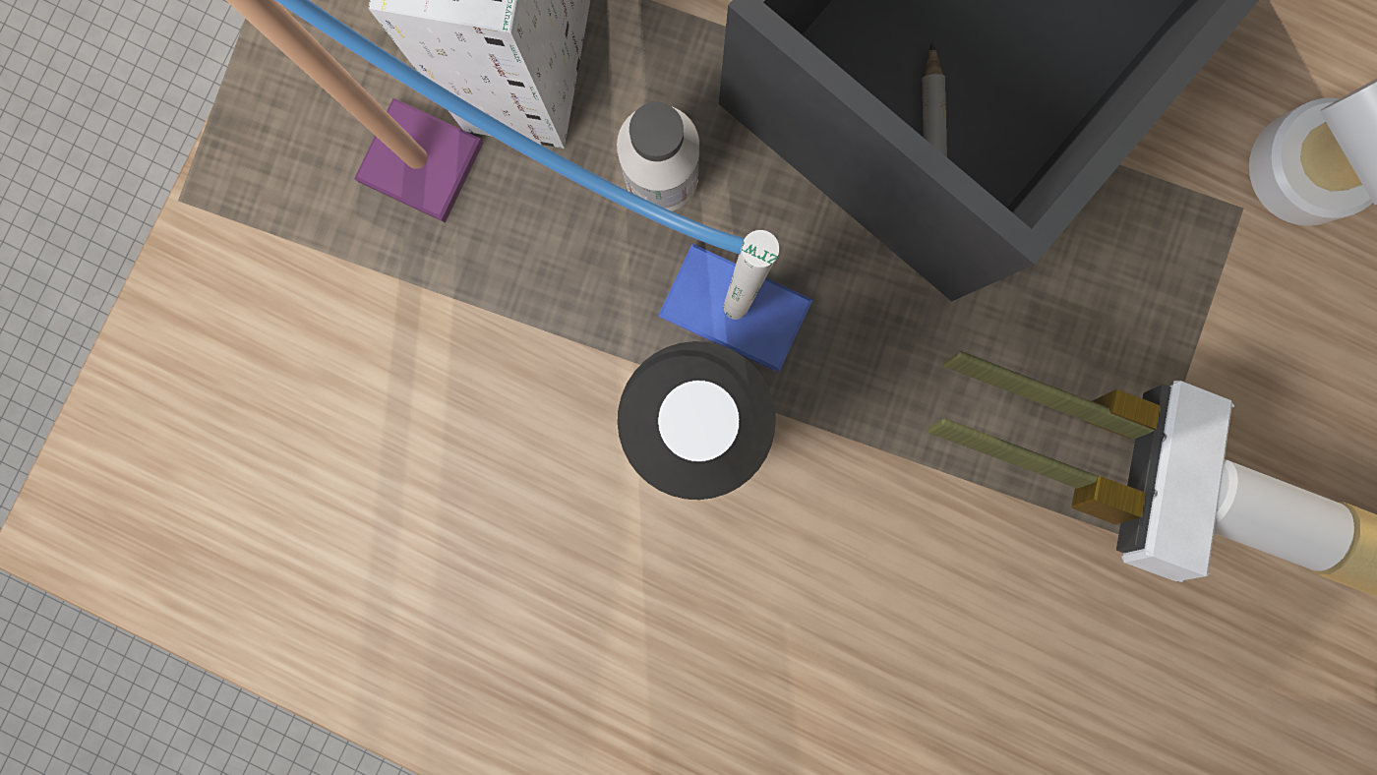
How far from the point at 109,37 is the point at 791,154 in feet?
4.672

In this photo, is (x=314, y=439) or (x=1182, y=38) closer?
(x=1182, y=38)

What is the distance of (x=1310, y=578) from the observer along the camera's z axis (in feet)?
2.302

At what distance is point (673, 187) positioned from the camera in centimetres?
63.8

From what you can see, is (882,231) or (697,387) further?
(882,231)

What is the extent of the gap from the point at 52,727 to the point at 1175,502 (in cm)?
167.3

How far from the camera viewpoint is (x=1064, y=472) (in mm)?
592

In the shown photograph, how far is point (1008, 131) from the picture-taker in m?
0.707

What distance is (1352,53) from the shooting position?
0.712m

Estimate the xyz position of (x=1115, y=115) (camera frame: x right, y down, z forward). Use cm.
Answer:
(22.8, -14.5, 57.9)

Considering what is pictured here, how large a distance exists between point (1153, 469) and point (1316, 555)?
4.14 inches

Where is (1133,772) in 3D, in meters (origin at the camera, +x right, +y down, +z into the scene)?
(0.287, 0.248, 0.698)

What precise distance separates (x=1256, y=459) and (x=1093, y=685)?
0.594 ft

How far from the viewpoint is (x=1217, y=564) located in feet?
2.303

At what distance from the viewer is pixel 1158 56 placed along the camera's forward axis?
608mm

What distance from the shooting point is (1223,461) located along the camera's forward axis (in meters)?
0.608

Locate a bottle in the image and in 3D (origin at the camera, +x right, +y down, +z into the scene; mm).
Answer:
(696, 420), at (3, 12, 404)
